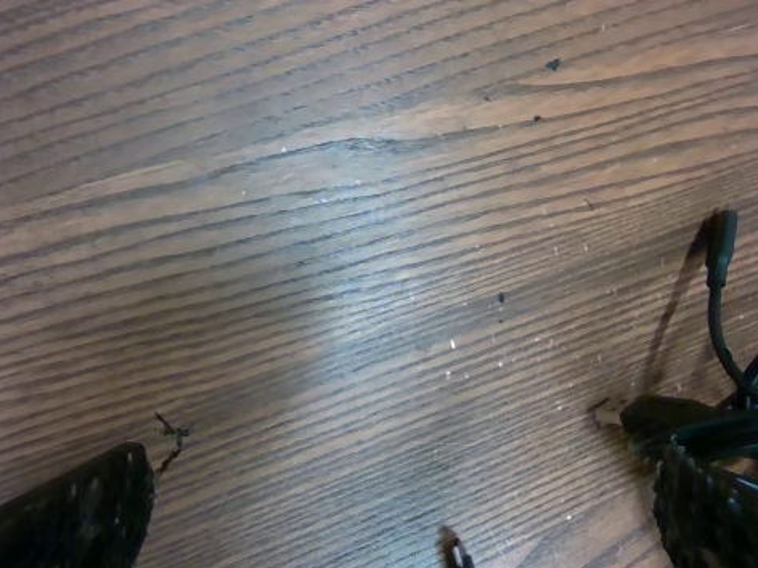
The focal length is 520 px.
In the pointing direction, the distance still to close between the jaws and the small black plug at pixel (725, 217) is 13 cm.
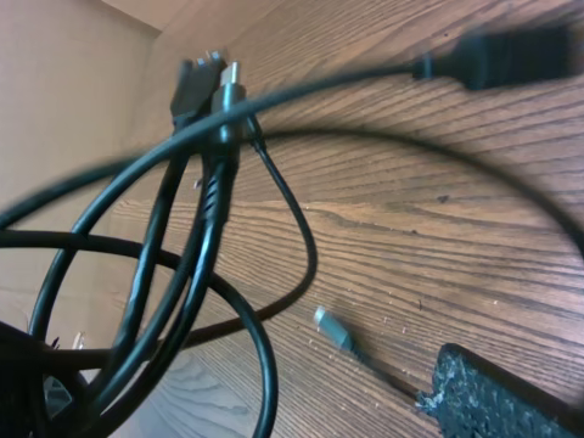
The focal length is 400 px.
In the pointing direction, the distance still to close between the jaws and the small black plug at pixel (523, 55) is 13 cm.
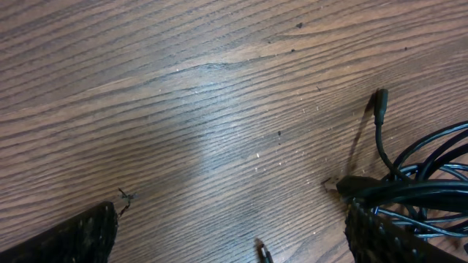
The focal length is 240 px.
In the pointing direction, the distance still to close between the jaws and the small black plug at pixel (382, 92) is 13 cm.
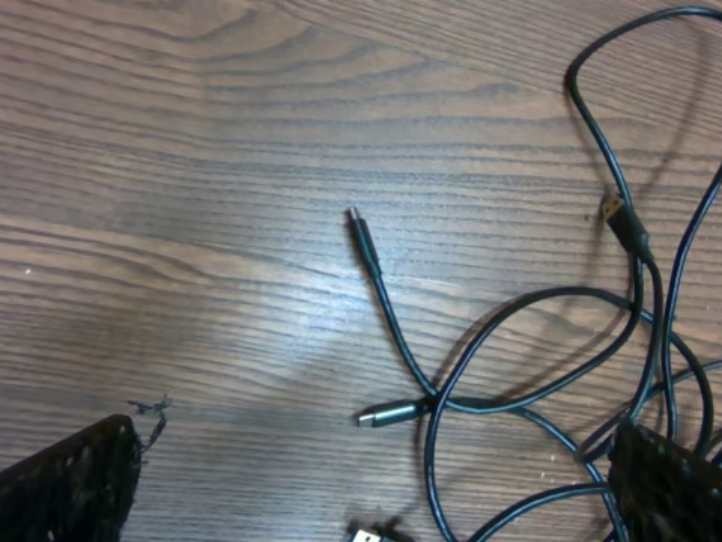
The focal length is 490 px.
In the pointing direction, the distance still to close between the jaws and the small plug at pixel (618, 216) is 20 cm.
